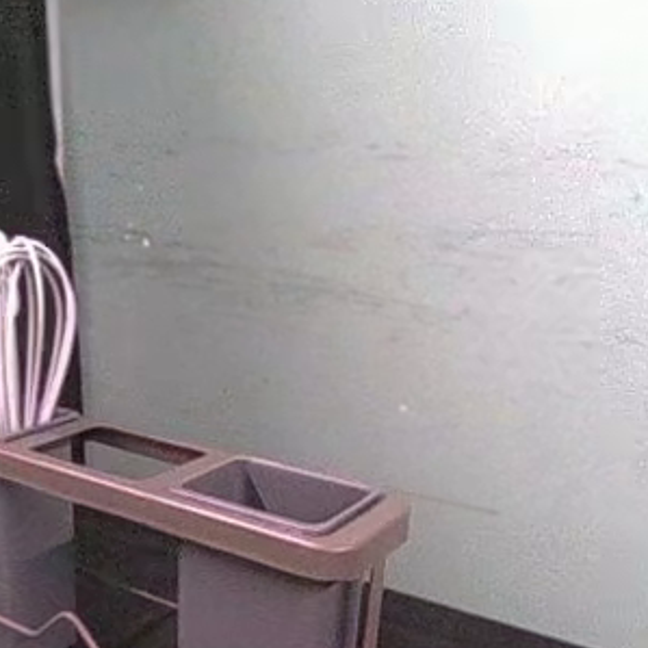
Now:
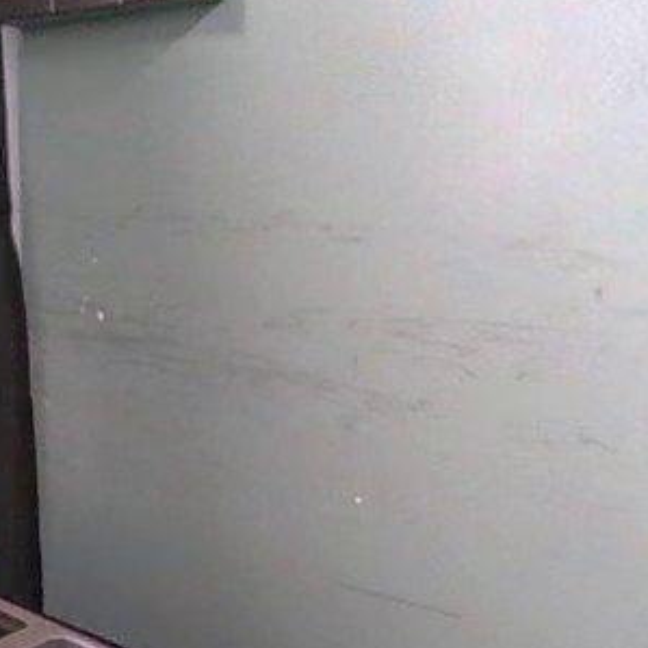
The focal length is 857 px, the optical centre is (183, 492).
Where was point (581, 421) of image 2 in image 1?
[618, 321]
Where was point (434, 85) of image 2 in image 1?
[480, 4]
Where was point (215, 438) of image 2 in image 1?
[261, 356]
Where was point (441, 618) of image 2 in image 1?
[481, 515]
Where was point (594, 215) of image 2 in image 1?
[634, 124]
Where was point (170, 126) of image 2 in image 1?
[216, 53]
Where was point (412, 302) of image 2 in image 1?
[457, 215]
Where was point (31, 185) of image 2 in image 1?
[74, 116]
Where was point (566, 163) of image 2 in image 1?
[608, 75]
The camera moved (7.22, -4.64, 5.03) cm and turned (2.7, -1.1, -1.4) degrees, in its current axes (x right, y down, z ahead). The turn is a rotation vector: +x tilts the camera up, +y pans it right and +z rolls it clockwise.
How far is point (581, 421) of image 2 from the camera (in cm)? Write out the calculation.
Match in image 1: (618, 321)
Lens distortion: small
Corrected for the turn = (618, 321) rotated by (-2.7, 1.1, 1.4) degrees = (639, 372)
Parallax in x = 639 - 581 = 58 px
Pixels from centre = 639 - 183 = 456 px
Depth = (focal length × move right - pixels from centre × move ahead) / parallax = (857 × 7.22 - 456 × 5.03) / 58 = (6187.54 - 2293.68) / 58 = 3893.86 / 58 = 67.1 cm
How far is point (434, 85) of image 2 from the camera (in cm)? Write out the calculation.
Match in image 1: (480, 4)
Lens distortion: small
Corrected for the turn = (480, 4) rotated by (-2.7, 1.1, 1.4) degrees = (502, 60)
Parallax in x = 502 - 434 = 68 px
Pixels from centre = 502 - 183 = 319 px
Depth = (focal length × move right - pixels from centre × move ahead) / parallax = (857 × 7.22 - 319 × 5.03) / 68 = (6187.54 - 1604.57) / 68 = 4582.97 / 68 = 67.4 cm
